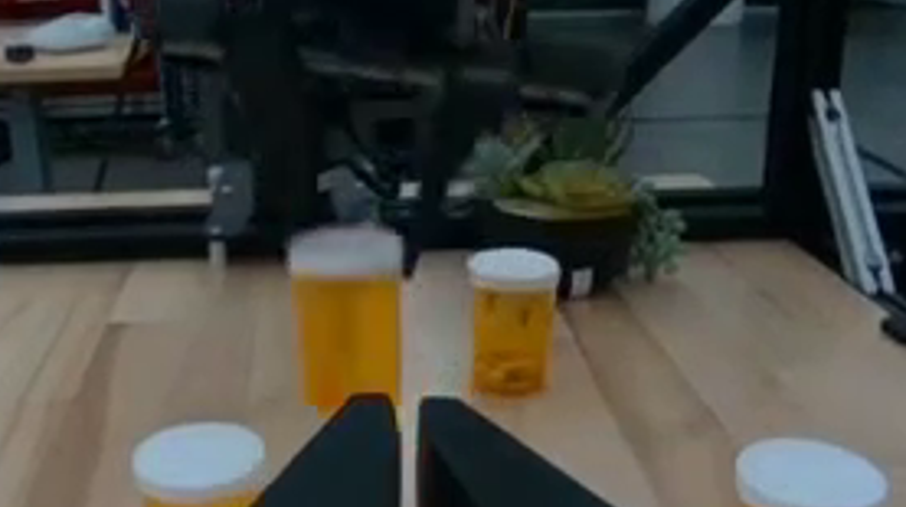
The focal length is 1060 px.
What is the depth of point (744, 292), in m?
0.666
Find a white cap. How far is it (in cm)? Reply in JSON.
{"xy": [816, 485], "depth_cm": 33.8}
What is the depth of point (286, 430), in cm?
51.6
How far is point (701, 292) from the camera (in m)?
0.668
